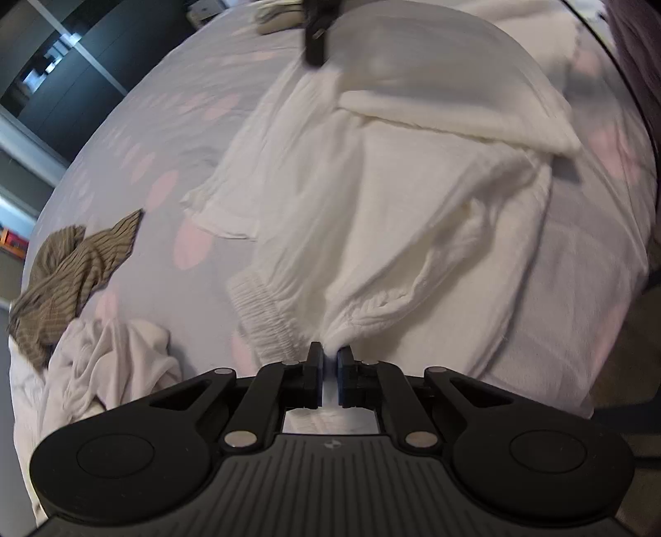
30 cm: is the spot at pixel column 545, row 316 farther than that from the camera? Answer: No.
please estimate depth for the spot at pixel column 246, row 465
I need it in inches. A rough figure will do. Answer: 2
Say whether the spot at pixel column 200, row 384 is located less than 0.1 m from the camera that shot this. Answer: Yes.
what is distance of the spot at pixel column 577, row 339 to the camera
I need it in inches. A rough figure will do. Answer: 6
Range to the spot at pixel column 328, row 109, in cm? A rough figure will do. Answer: 22
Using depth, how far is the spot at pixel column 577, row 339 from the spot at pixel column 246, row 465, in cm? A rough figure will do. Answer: 19
